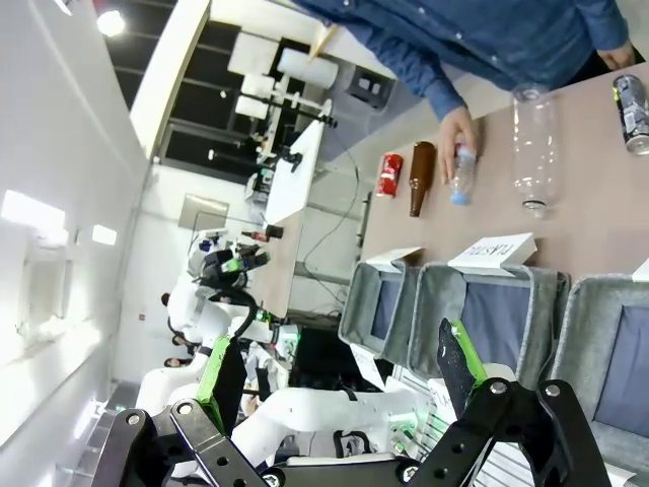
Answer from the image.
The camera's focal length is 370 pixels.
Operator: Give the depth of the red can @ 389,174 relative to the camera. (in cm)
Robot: 104.6 cm
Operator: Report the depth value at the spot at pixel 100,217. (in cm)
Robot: 347.1 cm
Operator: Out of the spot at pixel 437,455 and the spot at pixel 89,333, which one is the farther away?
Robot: the spot at pixel 89,333
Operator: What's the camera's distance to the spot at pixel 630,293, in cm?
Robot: 35.8 cm
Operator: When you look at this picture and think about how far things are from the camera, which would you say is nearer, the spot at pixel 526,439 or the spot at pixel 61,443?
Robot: the spot at pixel 526,439
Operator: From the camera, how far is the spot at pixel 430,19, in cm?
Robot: 55.6 cm
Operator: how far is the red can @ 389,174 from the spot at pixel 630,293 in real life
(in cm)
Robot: 76.8 cm
